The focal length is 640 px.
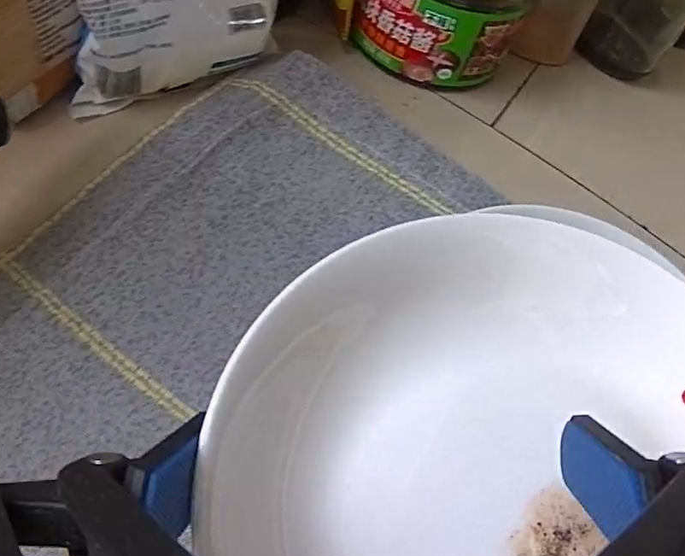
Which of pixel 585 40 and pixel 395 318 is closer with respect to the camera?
pixel 395 318

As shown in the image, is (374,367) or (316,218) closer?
(374,367)

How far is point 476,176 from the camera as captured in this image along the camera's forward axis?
12.29 inches

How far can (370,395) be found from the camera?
16.0 centimetres

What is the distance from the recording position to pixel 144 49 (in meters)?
0.27

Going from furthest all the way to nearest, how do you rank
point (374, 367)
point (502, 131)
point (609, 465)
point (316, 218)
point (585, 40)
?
point (585, 40)
point (502, 131)
point (316, 218)
point (374, 367)
point (609, 465)

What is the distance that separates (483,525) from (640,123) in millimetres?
319

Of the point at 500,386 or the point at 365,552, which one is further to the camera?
the point at 500,386

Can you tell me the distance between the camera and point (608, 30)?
1.208 ft

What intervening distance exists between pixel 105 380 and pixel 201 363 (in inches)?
1.49

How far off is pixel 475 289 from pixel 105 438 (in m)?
0.14

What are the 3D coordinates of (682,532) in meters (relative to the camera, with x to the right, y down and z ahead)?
(0.044, 0.034, 0.070)

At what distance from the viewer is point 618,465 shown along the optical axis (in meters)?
0.11

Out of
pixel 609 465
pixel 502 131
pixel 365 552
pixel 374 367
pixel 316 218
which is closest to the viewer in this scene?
pixel 609 465

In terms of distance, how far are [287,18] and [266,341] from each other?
270 millimetres

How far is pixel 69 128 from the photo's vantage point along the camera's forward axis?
283mm

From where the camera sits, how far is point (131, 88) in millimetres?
287

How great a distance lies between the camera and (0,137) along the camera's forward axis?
203 mm

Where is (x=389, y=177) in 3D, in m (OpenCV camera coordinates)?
(0.022, -0.048, 0.301)

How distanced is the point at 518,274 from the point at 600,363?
0.04 m

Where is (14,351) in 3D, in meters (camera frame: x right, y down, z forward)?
(-0.129, 0.029, 0.223)

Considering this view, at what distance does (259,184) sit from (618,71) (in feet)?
0.87

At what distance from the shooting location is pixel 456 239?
17.1 centimetres
